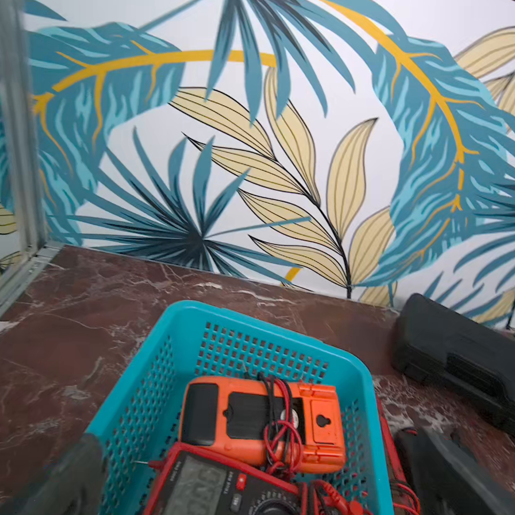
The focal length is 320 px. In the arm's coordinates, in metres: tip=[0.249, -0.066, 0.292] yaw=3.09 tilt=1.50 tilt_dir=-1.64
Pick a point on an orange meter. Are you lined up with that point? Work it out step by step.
Orange meter: at (225, 406)
Where the gripper would land if it went straight down: below the picture
Error right in the picture ≈ 0.023 m
Error up in the picture ≈ 0.155 m
Picture right, in the arm's axes = (cos(yaw), sin(yaw)) = (cos(3.09), sin(3.09)) = (-0.999, 0.052)
Picture up, in the arm's axes = (-sin(yaw), cos(yaw)) = (-0.052, -0.999)
Move = error right × picture right + error up × picture up = 0.023 × (-0.999, 0.052) + 0.155 × (-0.052, -0.999) = (-0.031, -0.154) m
Target = tip + move = (0.249, -0.066) + (-0.031, -0.154) = (0.218, -0.220) m
Length of the move = √((-0.031)² + (-0.154)²) = 0.157 m
Lined up (within 0.02 m)? 0.157 ≥ 0.02, so no
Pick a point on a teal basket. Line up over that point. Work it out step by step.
Teal basket: at (202, 340)
Where the gripper would land if it went straight down: below the picture
Error right in the picture ≈ -0.010 m
Error up in the picture ≈ 0.258 m
Picture right, in the arm's axes = (cos(yaw), sin(yaw)) = (cos(3.09), sin(3.09)) = (-0.999, 0.052)
Picture up, in the arm's axes = (-sin(yaw), cos(yaw)) = (-0.052, -0.999)
Move = error right × picture right + error up × picture up = -0.010 × (-0.999, 0.052) + 0.258 × (-0.052, -0.999) = (-0.003, -0.258) m
Target = tip + move = (0.249, -0.066) + (-0.003, -0.258) = (0.246, -0.324) m
Length of the move = √((-0.003)² + (-0.258)²) = 0.258 m
Lined up already (within 0.02 m)? 0.258 ≥ 0.02, so no
